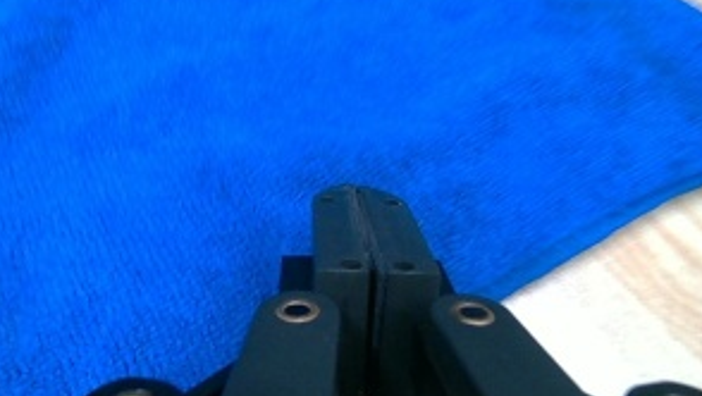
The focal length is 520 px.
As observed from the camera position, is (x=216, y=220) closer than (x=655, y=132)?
Yes

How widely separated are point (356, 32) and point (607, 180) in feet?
0.288

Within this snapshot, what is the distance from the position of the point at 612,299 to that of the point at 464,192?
0.143 ft

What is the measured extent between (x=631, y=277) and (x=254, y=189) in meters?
0.097

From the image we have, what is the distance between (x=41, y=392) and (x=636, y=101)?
17.5 centimetres

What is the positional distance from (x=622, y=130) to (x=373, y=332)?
113mm

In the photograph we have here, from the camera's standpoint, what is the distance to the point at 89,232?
0.134m

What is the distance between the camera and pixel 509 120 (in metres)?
0.154

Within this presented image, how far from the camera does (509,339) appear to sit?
0.067 m

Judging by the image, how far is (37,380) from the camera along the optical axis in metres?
0.105

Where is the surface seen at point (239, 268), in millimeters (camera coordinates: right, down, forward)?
(-27, 17, 122)

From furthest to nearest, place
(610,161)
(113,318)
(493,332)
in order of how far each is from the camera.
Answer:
(610,161), (113,318), (493,332)

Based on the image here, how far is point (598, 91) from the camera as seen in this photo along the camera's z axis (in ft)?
0.529

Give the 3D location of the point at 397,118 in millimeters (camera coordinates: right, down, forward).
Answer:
(13, -24, 156)

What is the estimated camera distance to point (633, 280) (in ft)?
0.434

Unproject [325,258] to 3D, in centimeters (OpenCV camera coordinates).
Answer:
(-0.4, 1.0, 8.1)

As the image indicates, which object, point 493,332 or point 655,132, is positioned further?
point 655,132

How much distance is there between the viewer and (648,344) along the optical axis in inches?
4.95

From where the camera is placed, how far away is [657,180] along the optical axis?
0.148m

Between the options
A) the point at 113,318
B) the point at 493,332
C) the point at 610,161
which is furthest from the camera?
the point at 610,161

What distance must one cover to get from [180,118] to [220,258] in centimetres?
5.2

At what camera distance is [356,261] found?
8.1 centimetres
